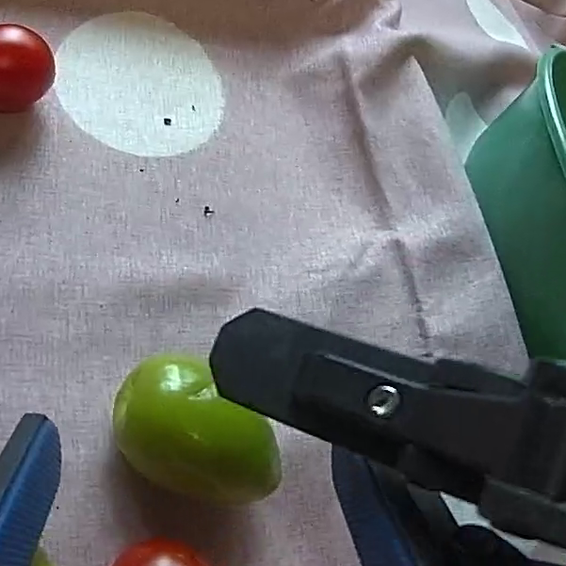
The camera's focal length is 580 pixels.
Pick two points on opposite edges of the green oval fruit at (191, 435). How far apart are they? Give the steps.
Real size ~ 4.4 cm
Edges: (128, 375), (258, 499)
Size in pixels = sqrt((258 - 128)**2 + (499 - 375)**2) = 180 px
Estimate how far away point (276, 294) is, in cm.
18.5
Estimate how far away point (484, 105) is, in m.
0.300
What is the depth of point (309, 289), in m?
0.188
